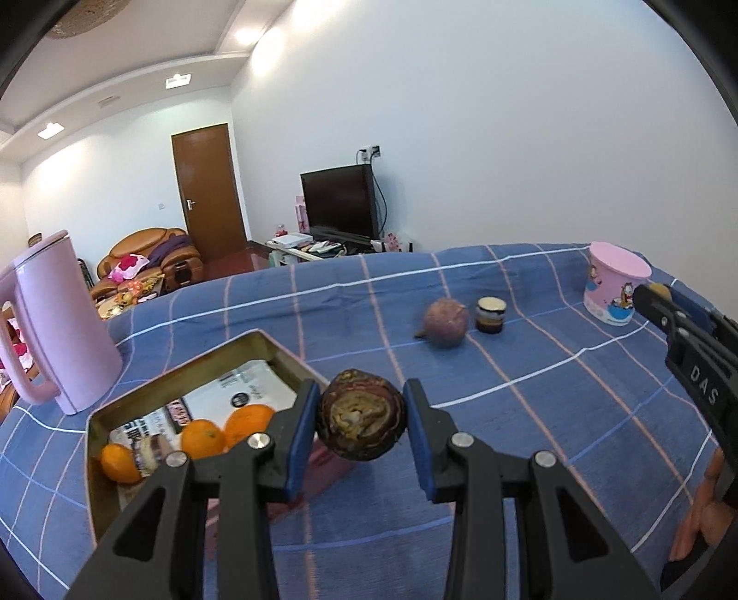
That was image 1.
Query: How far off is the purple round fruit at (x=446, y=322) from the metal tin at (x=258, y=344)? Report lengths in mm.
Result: 182
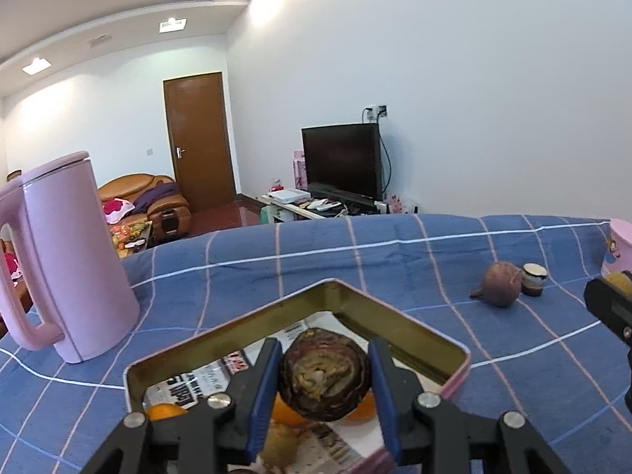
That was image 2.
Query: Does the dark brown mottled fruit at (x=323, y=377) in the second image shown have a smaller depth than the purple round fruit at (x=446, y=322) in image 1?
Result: yep
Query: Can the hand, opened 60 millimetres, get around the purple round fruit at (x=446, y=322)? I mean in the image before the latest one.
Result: yep
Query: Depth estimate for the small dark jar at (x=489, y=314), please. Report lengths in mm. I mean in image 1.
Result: 283
